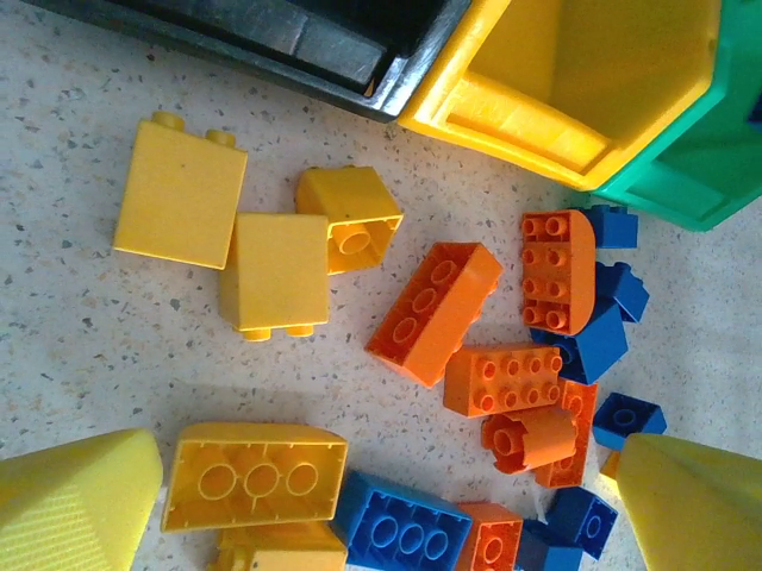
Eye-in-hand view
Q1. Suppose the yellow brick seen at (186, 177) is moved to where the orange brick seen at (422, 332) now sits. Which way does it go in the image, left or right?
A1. right

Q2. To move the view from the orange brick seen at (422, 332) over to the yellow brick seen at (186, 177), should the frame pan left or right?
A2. left

